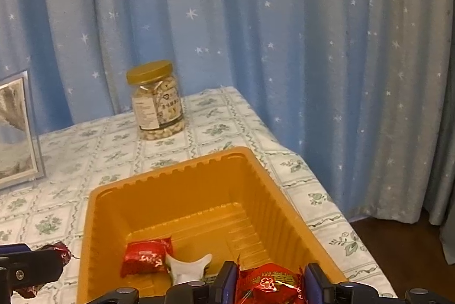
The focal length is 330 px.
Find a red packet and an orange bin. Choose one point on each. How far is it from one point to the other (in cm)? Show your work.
Red packet: pixel (143, 255), depth ≈ 31.7 cm
Orange bin: pixel (220, 204), depth ≈ 42.2 cm
Offset across the image ≈ 8.4 cm
Depth offset = 42.2 - 31.7 = 10.5 cm
Straight-line distance = sqrt(offset across the image^2 + depth offset^2) = sqrt(8.4^2 + 10.5^2) = 13.4 cm
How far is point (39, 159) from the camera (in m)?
0.50
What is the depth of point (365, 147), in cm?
122.1
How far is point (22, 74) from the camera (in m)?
0.46
